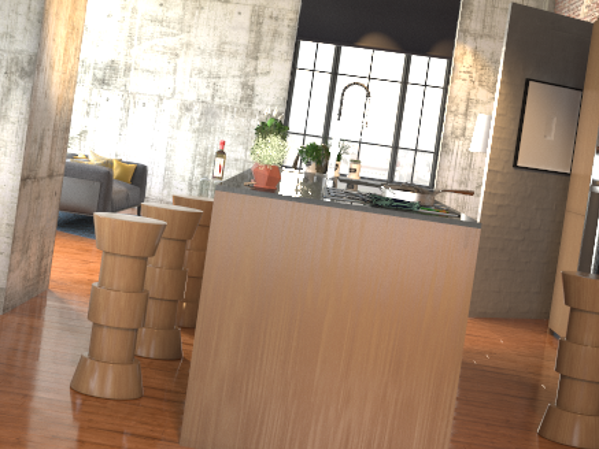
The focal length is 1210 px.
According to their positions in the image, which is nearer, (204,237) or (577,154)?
(204,237)

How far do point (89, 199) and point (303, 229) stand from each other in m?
9.12

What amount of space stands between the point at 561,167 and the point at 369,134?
274 inches

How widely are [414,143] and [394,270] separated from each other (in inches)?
550

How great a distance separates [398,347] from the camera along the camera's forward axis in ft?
19.0

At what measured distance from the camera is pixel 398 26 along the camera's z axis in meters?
19.3

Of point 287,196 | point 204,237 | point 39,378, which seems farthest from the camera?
point 204,237

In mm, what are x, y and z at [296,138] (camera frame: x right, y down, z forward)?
(-50, -1380, 19592)

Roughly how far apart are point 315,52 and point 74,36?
10.3m

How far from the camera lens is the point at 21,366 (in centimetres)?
696

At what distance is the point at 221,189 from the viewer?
5744mm

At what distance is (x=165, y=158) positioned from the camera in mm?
19538

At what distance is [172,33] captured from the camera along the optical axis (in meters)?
19.4

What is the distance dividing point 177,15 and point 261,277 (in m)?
14.2

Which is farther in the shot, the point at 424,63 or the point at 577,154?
the point at 424,63

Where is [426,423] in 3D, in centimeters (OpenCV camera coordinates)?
(58, 92, 581)

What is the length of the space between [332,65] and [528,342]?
9.23 m

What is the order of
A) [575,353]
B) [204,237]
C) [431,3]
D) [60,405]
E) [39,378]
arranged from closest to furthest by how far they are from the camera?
[60,405] → [39,378] → [575,353] → [204,237] → [431,3]

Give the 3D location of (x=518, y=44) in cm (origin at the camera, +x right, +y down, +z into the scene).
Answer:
(215, -178, 1219)

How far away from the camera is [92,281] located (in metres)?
10.8

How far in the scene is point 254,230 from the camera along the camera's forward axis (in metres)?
5.76

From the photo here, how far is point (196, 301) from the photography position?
922 cm

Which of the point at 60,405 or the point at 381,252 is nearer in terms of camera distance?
the point at 381,252
